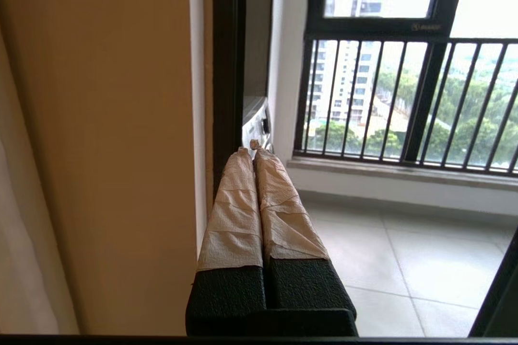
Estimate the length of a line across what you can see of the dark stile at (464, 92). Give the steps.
Physical size ~ 85.9 cm
Edges: (442, 165), (479, 44)
Apparent size = sqrt((479 - 442)**2 + (165 - 44)**2) = 127 px
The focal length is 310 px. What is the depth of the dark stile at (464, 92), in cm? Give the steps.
Depth = focal length * physical size / apparent size = 310 * 85.9 / 127 = 209.7 cm
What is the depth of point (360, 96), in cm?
229.1
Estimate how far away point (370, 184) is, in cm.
234.3
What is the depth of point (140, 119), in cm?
47.0
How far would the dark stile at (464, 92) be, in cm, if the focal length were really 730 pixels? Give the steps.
Depth = focal length * physical size / apparent size = 730 * 85.9 / 127 = 493.8 cm
